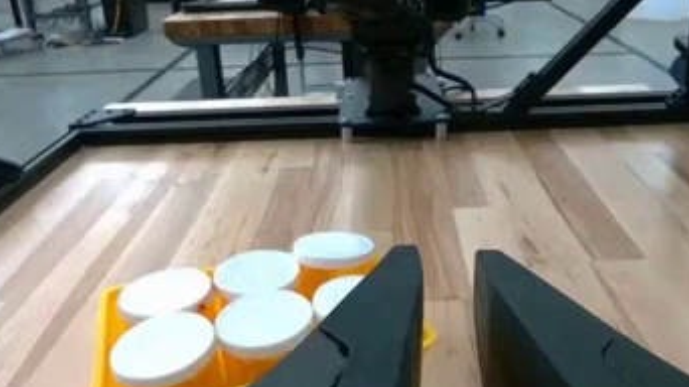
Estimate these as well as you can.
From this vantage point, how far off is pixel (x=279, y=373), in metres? I'd say 0.067 metres.
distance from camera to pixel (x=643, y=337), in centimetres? About 39.0 centimetres from the camera.
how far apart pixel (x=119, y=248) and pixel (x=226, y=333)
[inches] Best guess: 10.9 inches.
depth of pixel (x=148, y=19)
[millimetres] The camera is 4742 millimetres from pixel (x=148, y=19).
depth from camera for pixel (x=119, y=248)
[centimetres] 55.4 centimetres, roughly.
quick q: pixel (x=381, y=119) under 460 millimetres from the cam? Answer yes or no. no
